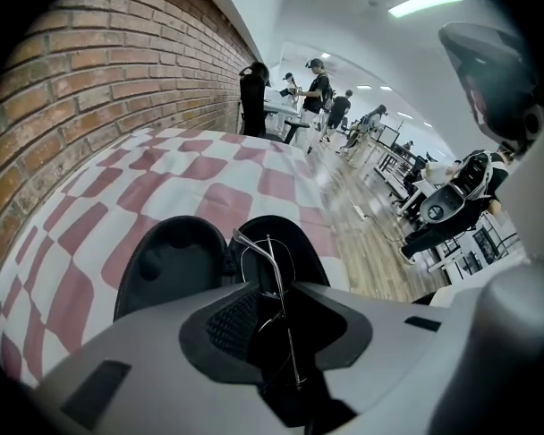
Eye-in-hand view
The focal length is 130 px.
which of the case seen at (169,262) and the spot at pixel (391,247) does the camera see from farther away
Depth comparison of the case seen at (169,262) and the spot at pixel (391,247): the farther is the spot at pixel (391,247).
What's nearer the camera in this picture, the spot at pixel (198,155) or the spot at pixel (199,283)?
Out of the spot at pixel (198,155) and the spot at pixel (199,283), closest to the camera is the spot at pixel (199,283).
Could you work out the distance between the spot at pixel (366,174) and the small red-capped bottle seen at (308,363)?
I can't find the small red-capped bottle in this picture.
